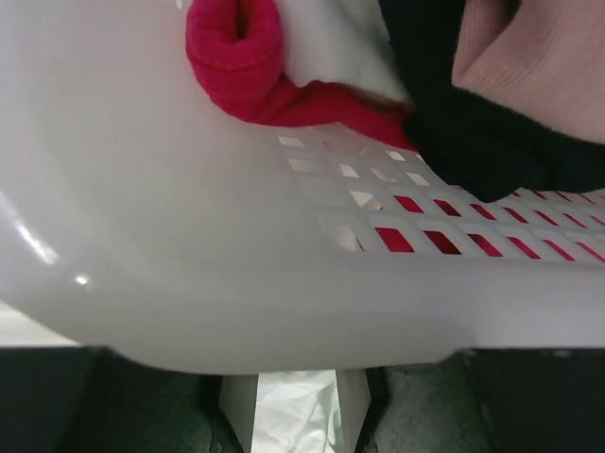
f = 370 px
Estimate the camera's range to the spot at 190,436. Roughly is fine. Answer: 6 centimeters
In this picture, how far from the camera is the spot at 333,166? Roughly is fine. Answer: 11 centimeters
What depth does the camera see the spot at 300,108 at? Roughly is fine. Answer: 12 centimeters
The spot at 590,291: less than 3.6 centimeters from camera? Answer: no
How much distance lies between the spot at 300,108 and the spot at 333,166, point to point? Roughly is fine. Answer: 3 centimeters
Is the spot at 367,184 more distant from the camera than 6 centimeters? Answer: yes
